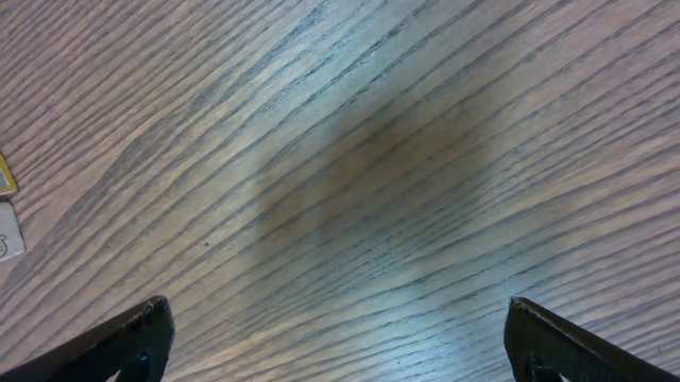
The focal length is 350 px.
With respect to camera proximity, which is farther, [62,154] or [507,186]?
[62,154]

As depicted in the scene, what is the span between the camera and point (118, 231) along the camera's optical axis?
181 millimetres

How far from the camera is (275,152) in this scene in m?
0.161

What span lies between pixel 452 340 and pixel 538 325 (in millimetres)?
105

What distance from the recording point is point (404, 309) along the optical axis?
0.173 meters

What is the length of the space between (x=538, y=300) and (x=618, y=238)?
0.147ft

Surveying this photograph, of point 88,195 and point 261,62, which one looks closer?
point 261,62

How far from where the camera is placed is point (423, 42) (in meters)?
0.143

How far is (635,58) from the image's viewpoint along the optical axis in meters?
0.136

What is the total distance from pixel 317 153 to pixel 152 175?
8.5cm

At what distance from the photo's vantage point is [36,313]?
0.201 m

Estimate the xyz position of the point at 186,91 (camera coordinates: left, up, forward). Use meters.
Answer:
(0.070, 0.046, 0.159)

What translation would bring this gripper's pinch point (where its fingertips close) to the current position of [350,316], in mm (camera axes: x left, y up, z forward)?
(-7, -31, 83)

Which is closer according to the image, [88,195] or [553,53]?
[553,53]

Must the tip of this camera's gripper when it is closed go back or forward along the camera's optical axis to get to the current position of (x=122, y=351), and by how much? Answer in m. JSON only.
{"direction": "back", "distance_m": 0.021}

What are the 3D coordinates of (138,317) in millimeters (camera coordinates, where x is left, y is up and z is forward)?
(46, -30, 79)

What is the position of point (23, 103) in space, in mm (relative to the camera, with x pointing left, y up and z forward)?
(156, 43, 170)

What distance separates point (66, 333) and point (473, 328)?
231 mm

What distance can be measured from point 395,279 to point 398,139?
6.9 centimetres

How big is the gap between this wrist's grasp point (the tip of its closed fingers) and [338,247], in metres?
0.075

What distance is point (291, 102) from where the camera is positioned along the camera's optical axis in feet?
0.508

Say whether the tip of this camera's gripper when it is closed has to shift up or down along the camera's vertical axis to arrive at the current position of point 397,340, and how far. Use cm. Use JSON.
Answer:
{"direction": "down", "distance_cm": 4.3}

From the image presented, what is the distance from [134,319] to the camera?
7.8 centimetres

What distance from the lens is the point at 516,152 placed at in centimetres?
14.9

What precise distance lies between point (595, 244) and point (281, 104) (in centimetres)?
15.6
